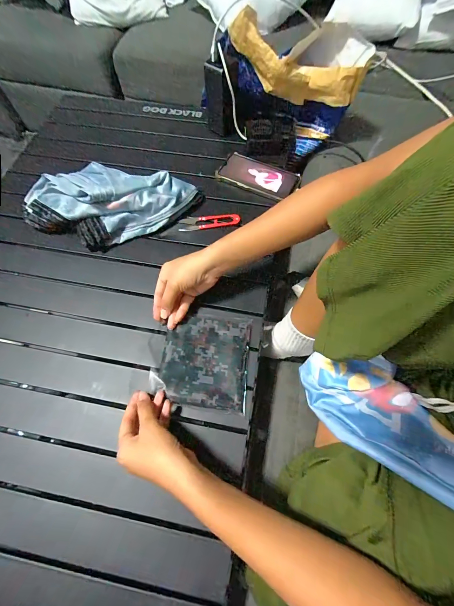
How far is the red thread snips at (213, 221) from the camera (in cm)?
51.4
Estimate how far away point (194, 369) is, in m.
0.385
